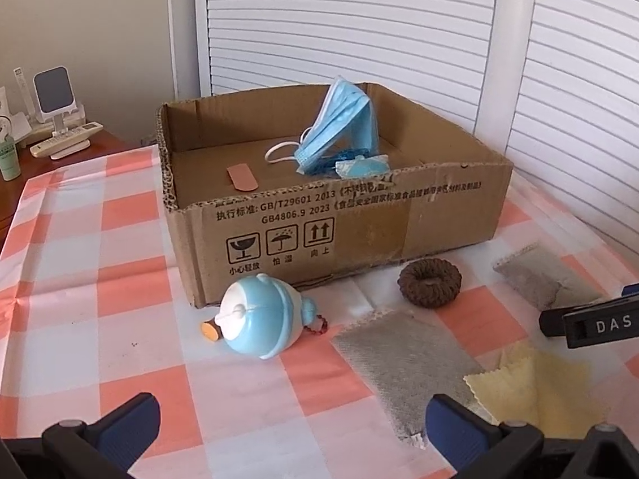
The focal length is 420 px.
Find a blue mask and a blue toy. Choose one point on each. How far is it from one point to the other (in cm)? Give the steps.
Blue mask: pixel (331, 123), depth ≈ 35.5 cm
Blue toy: pixel (261, 323), depth ≈ 22.2 cm
Offset in the image plane ≈ 17.7 cm
Depth offset = 35.5 − 22.2 = 13.3 cm
Straight-line distance = √(offset in the image plane² + depth offset²) = √(17.7² + 13.3²) = 22.1 cm
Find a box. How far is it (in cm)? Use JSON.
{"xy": [355, 227], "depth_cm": 27.1}
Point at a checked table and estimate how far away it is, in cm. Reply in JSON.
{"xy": [83, 281], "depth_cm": 29.6}
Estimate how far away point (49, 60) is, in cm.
70.7
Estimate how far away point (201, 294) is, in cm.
26.4
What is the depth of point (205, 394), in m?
0.230
